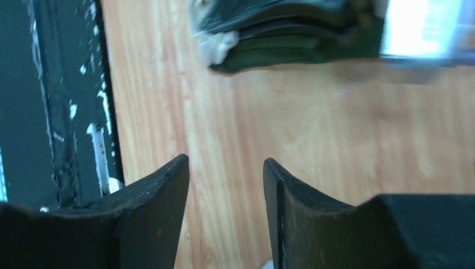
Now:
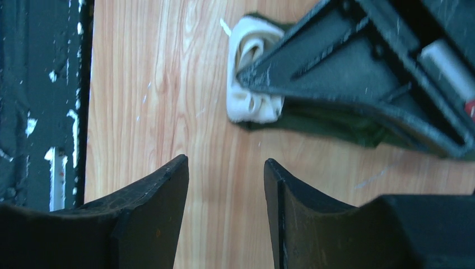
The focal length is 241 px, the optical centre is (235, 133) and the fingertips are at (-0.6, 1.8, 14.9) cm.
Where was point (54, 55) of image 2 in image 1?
[81, 54]
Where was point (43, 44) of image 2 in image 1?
[73, 48]
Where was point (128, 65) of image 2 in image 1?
[136, 47]
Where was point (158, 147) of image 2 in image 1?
[170, 102]
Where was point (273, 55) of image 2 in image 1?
out of view
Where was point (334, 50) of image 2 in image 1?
out of view
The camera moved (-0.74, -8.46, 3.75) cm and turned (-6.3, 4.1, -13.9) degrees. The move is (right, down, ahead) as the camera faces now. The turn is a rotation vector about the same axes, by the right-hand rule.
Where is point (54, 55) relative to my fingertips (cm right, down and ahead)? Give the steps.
Same point in image 1: (81, 54)
Lens distortion: small
Without the rotation = (81, 54) rotated by (6.3, -4.1, 13.9) degrees = (76, -23)
Parallax in y = -23 - 55 = -78 px
Pixels from centre = -23 - 133 = -156 px
Depth = (focal length · move down - pixels from centre · move ahead) / parallax = (241 · (-8.46) - (-156) · 3.75) / (-78) = (-2038.86 - (-585)) / (-78) = -1453.86 / (-78) = 18.6 cm
Right of the camera ≈ -14.2 cm
Down from the camera ≈ -6.1 cm
Offset = (right, down, depth) - fingertips = (-14.2, -6.1, 18.6) - (-0.6, 1.8, 14.9) = (-13.6, -7.9, 3.7) cm
Would the fingertips close on that exact spot? no
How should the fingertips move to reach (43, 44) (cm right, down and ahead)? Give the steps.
Same point in image 1: (73, 48)
Lens distortion: small
Without the rotation = (73, 48) rotated by (6.3, -4.1, 13.9) degrees = (68, -32)
Parallax in y = -32 - 44 = -76 px
Pixels from centre = -32 - 133 = -165 px
Depth = (focal length · move down - pixels from centre · move ahead) / parallax = (241 · (-8.46) - (-165) · 3.75) / (-76) = (-2038.86 - (-618.75)) / (-76) = -1420.11 / (-76) = 18.7 cm
Right of the camera = (x - centre x) · depth / focal length = (43 - 235) · 18.7 / 241 = -14.9 cm
Down from the camera = (y - centre y) · depth / focal length = (44 - 133) · 18.7 / 241 = -6.9 cm
Offset = (right, down, depth) - fingertips = (-14.9, -6.9, 18.7) - (-0.6, 1.8, 14.9) = (-14.3, -8.7, 3.8) cm
Would the fingertips close on that exact spot? no
